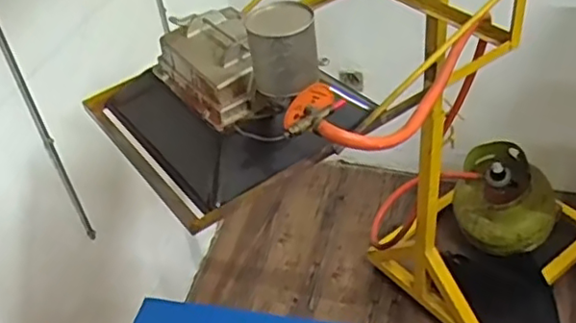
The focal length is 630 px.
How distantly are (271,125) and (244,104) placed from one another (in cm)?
4.8

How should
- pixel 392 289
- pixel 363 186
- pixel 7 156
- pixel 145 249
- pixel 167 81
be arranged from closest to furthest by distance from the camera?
1. pixel 167 81
2. pixel 7 156
3. pixel 145 249
4. pixel 392 289
5. pixel 363 186

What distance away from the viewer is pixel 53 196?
1205 millimetres

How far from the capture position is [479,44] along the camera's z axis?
1045 millimetres

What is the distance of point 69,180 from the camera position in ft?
4.065

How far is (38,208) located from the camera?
117.1 centimetres

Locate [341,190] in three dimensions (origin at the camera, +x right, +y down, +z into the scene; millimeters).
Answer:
(181, 99, 2114)

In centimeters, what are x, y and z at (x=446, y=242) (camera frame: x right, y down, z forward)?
(43.8, 22.4, 173.2)

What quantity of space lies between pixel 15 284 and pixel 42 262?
0.073 metres

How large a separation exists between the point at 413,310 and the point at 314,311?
0.881 ft

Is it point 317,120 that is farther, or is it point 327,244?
point 327,244

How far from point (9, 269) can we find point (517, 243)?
1.205 meters

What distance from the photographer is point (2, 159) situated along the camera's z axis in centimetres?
108.0

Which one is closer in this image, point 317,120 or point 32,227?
point 317,120

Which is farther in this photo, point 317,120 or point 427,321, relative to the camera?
point 427,321

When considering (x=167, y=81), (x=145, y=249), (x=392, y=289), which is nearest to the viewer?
(x=167, y=81)

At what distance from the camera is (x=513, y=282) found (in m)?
1.646

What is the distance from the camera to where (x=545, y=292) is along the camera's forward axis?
1.637 metres

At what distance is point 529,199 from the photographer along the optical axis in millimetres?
1572

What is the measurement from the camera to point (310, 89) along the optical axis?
753mm

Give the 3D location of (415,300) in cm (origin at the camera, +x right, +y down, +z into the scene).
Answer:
(34.8, 37.8, 170.8)

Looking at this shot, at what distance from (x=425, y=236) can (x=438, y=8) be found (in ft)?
2.066

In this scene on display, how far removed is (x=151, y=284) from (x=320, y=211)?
66.0 centimetres
